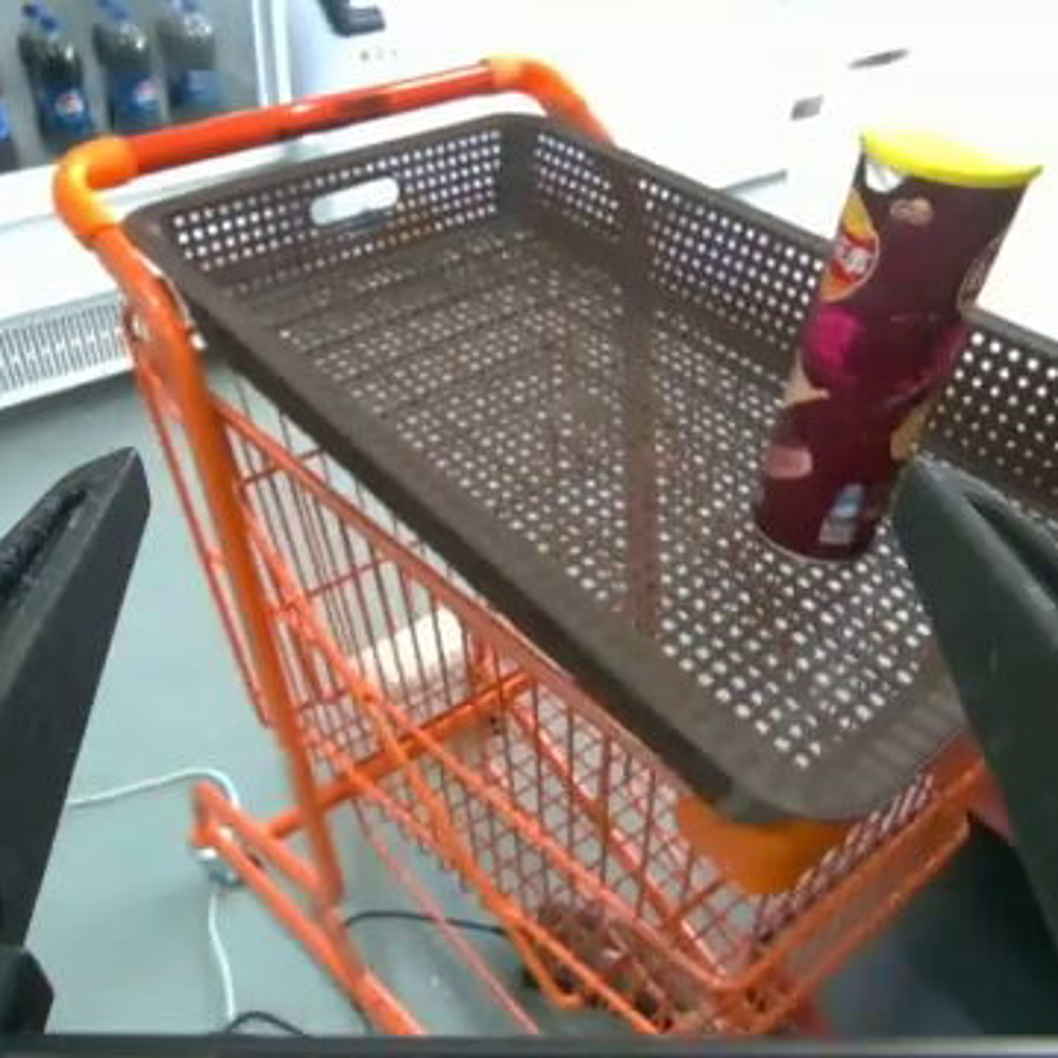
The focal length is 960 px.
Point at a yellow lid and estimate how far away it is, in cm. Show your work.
Position in the image: (930, 157)
Edge pixels: (861, 139), (1030, 181)
Size in pixels = √((1030 − 861)² + (181 − 139)²) = 174 px
Real size ≈ 6.2 cm
Depth = focal length × real size / size in pixels = 960 × 6.2 / 174 = 34.2 cm
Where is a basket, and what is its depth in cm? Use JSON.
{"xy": [433, 421], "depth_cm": 56.7}
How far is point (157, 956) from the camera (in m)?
1.07
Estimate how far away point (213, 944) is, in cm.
107.8
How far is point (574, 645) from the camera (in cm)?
36.4
